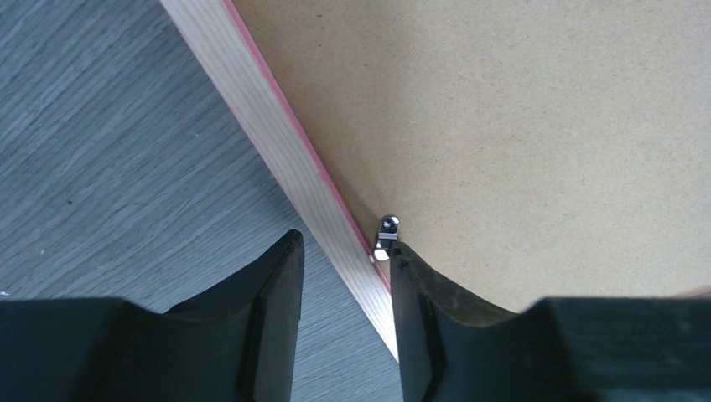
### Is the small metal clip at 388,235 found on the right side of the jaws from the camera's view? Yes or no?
yes

